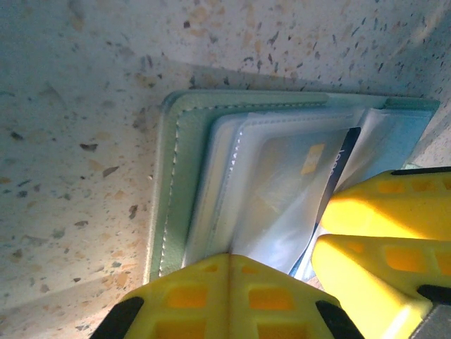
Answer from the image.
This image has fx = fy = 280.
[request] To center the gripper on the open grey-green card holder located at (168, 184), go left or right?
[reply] left
